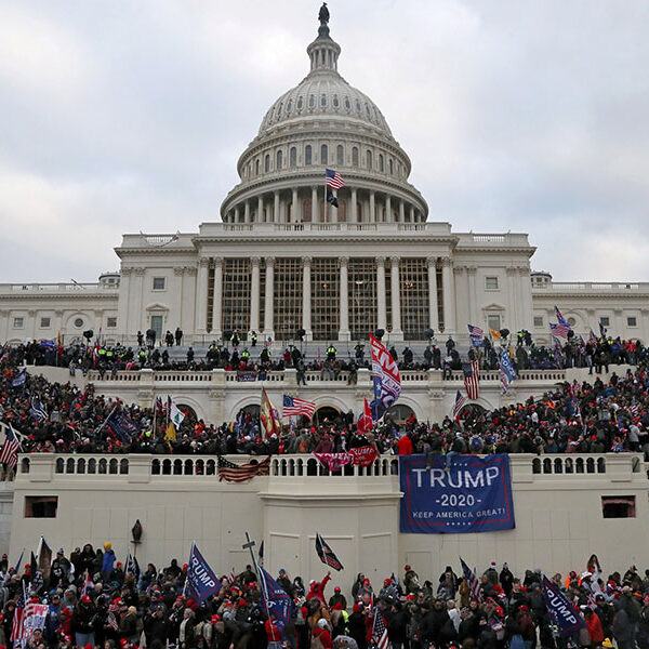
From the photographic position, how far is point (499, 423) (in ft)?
99.2

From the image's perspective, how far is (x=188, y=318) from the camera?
6869 cm

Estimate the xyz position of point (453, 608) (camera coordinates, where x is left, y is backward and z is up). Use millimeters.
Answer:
(-2635, -14398, -5789)

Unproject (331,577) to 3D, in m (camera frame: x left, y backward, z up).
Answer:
(-0.19, -18.98, -6.79)

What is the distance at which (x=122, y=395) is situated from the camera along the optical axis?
39.4 metres

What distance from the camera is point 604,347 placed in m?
39.9

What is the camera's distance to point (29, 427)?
2644 cm

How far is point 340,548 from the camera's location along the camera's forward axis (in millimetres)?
19141

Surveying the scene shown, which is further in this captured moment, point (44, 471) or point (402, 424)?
point (402, 424)

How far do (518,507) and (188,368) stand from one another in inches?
955

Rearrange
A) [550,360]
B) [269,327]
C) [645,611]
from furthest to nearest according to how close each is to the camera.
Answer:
[269,327]
[550,360]
[645,611]

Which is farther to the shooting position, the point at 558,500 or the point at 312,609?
the point at 558,500

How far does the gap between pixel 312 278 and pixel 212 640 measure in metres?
54.8

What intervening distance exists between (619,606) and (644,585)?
2.83m

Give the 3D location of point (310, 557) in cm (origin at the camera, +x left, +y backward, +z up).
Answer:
(36, -1906, -629)

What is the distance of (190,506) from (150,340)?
32.4 metres

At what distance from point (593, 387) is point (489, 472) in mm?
15505

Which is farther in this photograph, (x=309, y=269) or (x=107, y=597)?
(x=309, y=269)

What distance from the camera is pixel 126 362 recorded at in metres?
42.5

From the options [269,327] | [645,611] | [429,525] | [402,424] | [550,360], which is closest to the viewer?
[645,611]

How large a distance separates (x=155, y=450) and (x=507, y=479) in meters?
11.0

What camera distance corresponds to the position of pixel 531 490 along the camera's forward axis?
21391 mm

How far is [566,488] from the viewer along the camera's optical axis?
21.4 m
